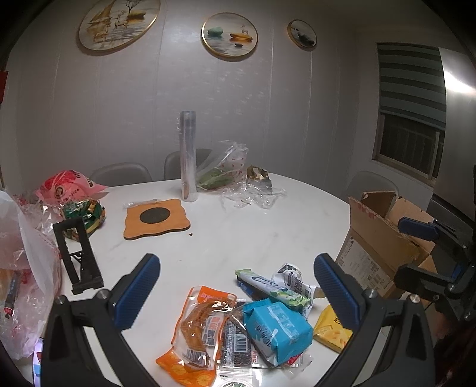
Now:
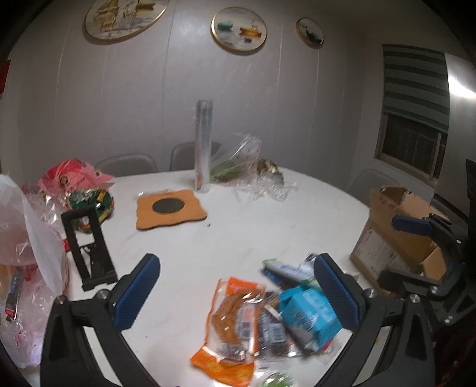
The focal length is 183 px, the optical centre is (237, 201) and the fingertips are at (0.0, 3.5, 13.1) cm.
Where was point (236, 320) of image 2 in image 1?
[204, 327]
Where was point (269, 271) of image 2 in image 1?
[242, 281]
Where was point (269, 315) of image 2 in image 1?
[236, 325]
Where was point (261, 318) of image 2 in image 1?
[228, 328]
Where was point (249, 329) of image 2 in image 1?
[213, 337]
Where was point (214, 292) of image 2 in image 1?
[186, 300]
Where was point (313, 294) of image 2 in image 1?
[279, 308]
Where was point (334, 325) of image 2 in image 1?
[300, 340]
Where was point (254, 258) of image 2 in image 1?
[231, 267]
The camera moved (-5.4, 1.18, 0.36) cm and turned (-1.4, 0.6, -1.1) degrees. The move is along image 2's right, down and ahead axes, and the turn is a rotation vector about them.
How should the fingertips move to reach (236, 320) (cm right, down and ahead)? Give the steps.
Match in image 1: (204, 327)
Lens distortion: too large to triangulate
Depth: about 21.7 cm
Right of the camera: about -0.1 cm
Down from the camera: about 16.7 cm
Offset = (right, down, depth) - fingertips = (-0.1, 16.7, 21.7) - (0.0, 3.5, 13.1) = (-0.1, 13.2, 8.6) cm
Between the fingers? no
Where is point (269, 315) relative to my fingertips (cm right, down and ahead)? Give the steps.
Match in image 1: (236, 325)
Lens distortion: too large to triangulate
Depth: about 22.2 cm
Right of the camera: about 4.6 cm
Down from the camera: about 16.4 cm
Offset = (right, down, depth) - fingertips = (4.6, 16.4, 22.2) - (0.0, 3.5, 13.1) = (4.6, 12.9, 9.1) cm
Between the fingers? no
